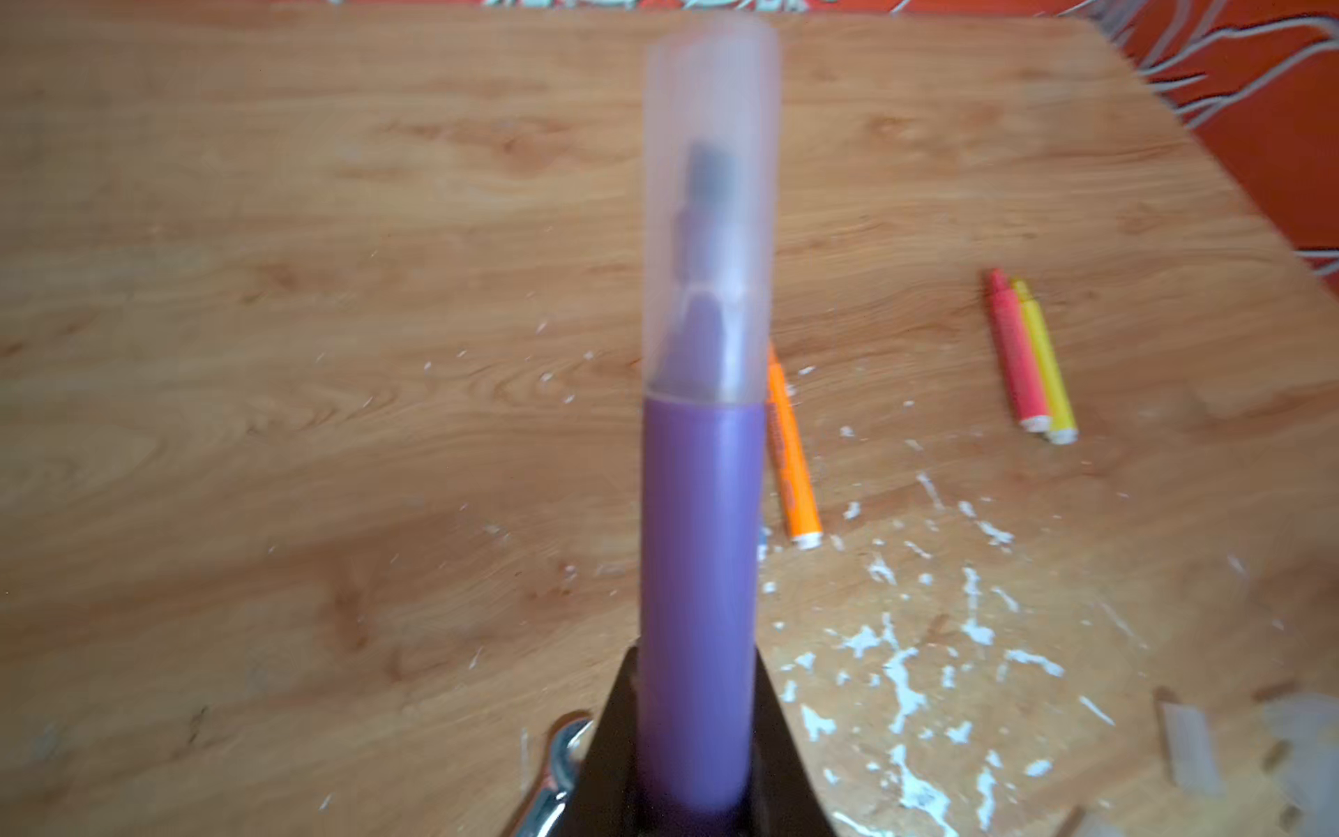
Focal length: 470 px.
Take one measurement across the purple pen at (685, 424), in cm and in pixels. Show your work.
True size ≈ 1.4 cm
Edge pixels: (643, 424), (765, 425)
Apparent size = √((765 − 643)² + (425 − 424)²) = 122 px
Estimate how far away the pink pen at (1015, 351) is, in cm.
33.4
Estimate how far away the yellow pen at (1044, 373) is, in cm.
32.5
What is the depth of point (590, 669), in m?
0.214
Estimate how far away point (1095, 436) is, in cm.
31.3
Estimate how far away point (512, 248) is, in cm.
29.9
